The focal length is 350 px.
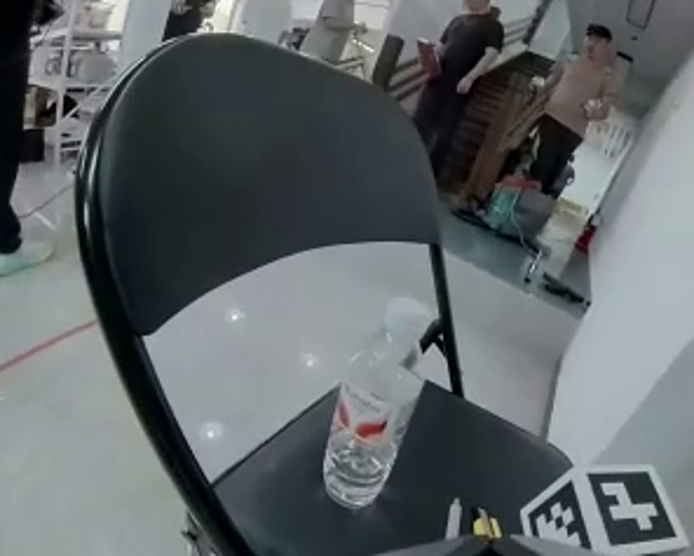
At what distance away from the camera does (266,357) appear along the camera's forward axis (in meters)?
1.297

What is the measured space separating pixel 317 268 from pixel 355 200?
1.584 meters

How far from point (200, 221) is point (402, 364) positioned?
0.607ft

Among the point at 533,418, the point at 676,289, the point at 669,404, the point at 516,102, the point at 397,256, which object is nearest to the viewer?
the point at 669,404

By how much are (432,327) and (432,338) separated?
0.021m

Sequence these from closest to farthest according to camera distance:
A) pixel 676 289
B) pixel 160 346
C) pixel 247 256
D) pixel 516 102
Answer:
1. pixel 247 256
2. pixel 676 289
3. pixel 160 346
4. pixel 516 102

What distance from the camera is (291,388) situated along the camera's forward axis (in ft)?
3.848

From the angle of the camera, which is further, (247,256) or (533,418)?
(533,418)

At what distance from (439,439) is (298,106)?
0.433 meters

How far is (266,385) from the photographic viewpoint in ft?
3.840

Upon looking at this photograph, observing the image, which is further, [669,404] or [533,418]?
[533,418]

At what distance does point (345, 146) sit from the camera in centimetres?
38.2

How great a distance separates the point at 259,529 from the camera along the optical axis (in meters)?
0.309

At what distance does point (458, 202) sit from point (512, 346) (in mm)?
1771

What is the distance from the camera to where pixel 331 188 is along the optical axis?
0.370m

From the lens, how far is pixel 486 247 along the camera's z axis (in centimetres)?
210.4

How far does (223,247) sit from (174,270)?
42mm

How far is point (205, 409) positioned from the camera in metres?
1.058

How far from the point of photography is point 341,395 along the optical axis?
0.306 meters

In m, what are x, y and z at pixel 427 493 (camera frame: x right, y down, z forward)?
(0.081, 0.255, 0.365)

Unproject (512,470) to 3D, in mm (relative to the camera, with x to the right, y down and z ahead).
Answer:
(219, 269, 408)

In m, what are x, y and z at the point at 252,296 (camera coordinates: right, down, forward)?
(-0.413, 0.074, 1.643)

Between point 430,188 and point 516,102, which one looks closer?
point 430,188
